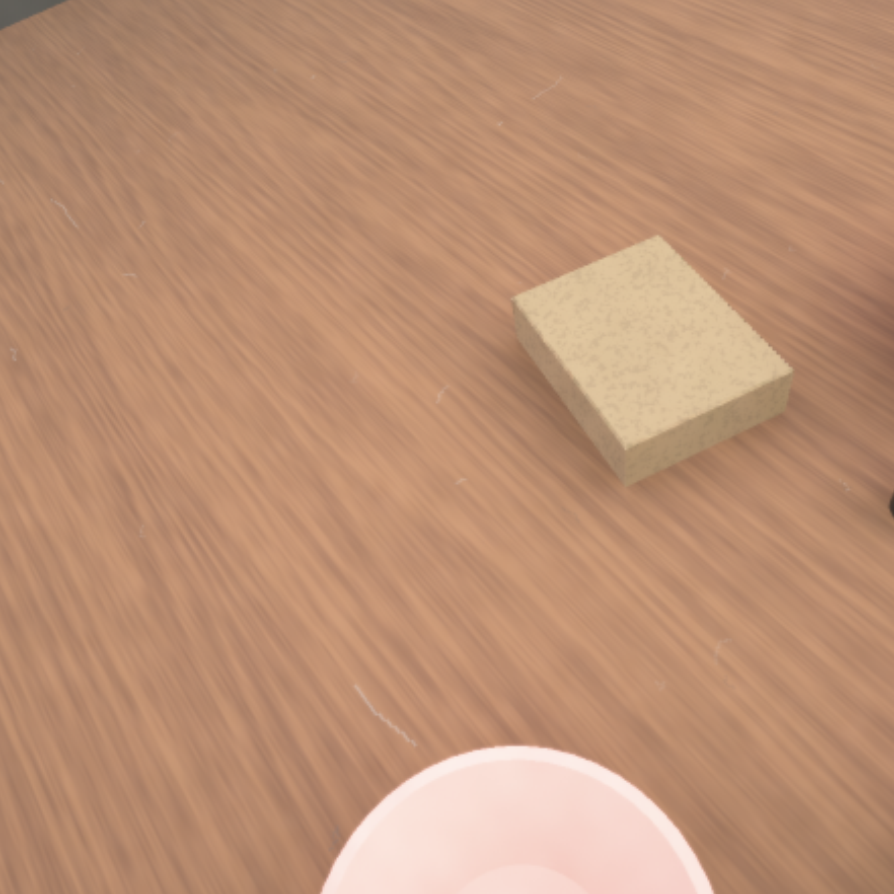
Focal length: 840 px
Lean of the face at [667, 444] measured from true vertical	0 degrees
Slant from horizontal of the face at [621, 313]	0 degrees
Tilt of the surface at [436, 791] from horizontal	51 degrees
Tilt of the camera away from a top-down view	39 degrees
